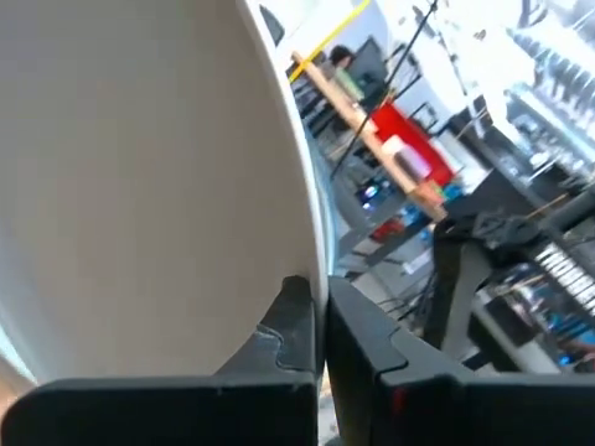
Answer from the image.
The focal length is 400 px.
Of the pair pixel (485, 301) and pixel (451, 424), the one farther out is pixel (485, 301).
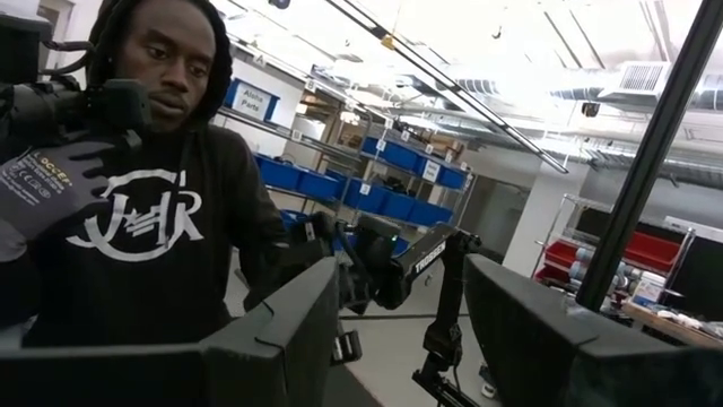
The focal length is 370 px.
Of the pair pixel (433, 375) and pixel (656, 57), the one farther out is pixel (656, 57).
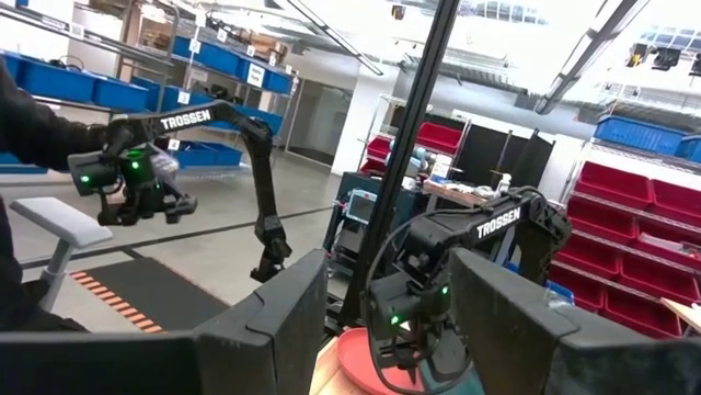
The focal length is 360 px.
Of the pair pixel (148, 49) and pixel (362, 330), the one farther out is pixel (148, 49).
